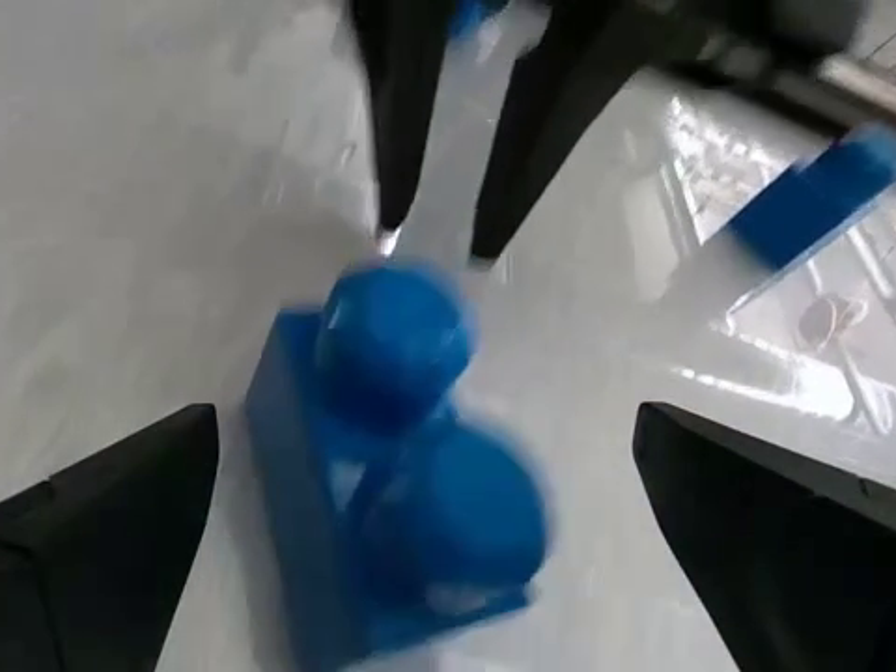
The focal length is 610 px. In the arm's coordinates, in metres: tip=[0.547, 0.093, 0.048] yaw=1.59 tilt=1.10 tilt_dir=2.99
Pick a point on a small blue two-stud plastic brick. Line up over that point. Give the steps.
Small blue two-stud plastic brick: at (406, 503)
Spot straight below the gripper: (420, 436)
Offset right in the picture: about -0.008 m
Offset up in the picture: about -0.019 m
Picture right, in the arm's axes = (cos(yaw), sin(yaw)) = (cos(1.59), sin(1.59)) = (-0.019, 1.000)
Picture up, in the arm's axes = (-sin(yaw), cos(yaw)) = (-1.000, -0.019)
Move = offset right * picture right + offset up * picture up = -0.008 * (-0.019, 1.000) + (-0.019) * (-1.000, -0.019) = (0.019, -0.008) m
New position = tip + move = (0.547, 0.093) + (0.019, -0.008) = (0.566, 0.085) m
Distance to move = sqrt(0.019^2 + (-0.008)^2) = 0.021 m
Lined up to begin with (within 0.02 m)? 0.021 >= 0.02, so no
